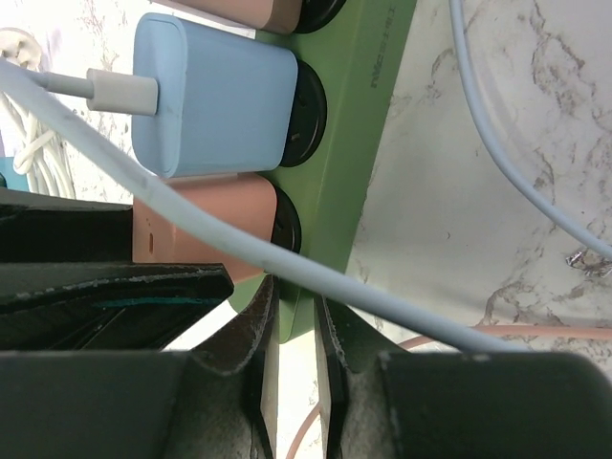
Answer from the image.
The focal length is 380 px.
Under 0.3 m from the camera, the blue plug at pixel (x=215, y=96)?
yes
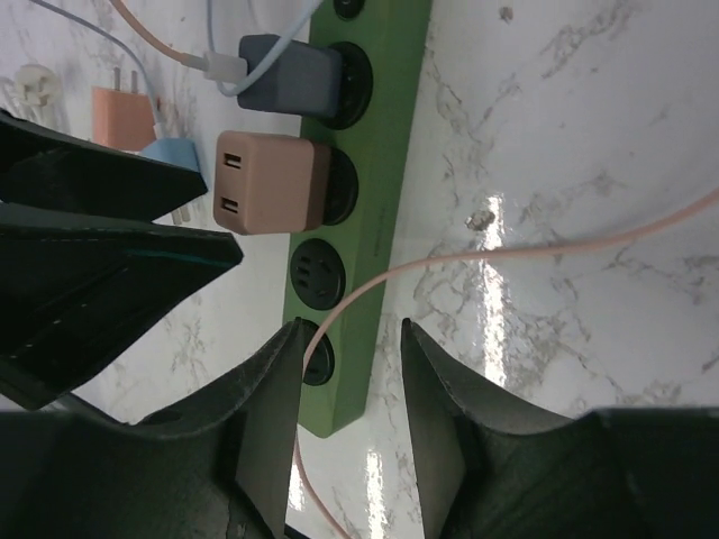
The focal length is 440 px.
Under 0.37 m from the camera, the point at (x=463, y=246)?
yes
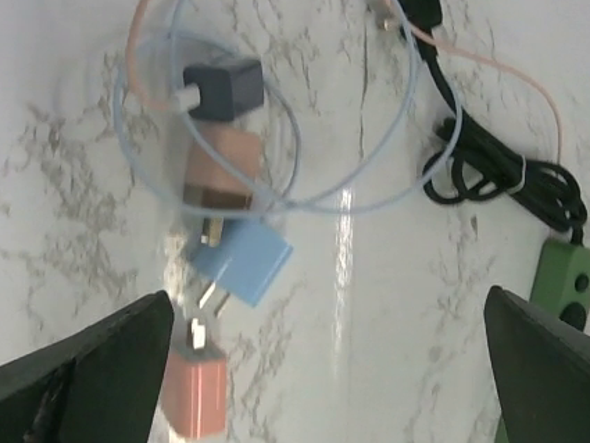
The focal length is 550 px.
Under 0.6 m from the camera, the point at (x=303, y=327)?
yes
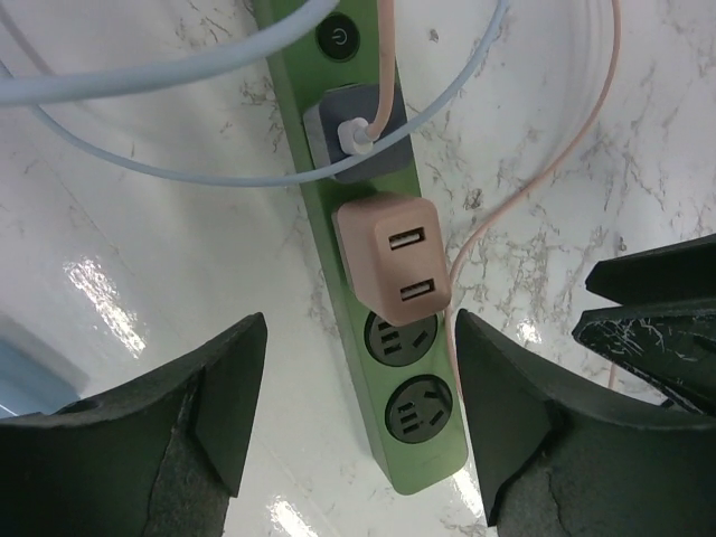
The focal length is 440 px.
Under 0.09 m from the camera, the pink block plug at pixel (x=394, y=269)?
no
